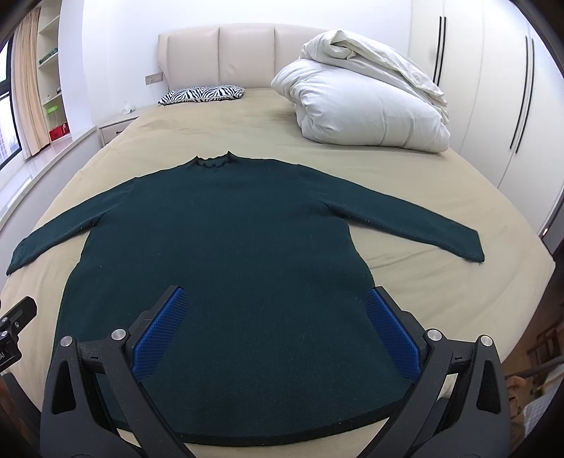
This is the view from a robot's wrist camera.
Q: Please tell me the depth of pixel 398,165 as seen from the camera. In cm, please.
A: 63.4 cm
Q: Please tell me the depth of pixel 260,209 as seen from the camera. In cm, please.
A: 41.8 cm
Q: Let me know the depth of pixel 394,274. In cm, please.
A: 34.3 cm
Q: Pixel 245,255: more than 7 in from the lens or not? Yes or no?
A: Yes
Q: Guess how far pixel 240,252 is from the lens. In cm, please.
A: 34.3 cm
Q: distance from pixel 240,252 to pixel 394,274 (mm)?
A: 269 mm
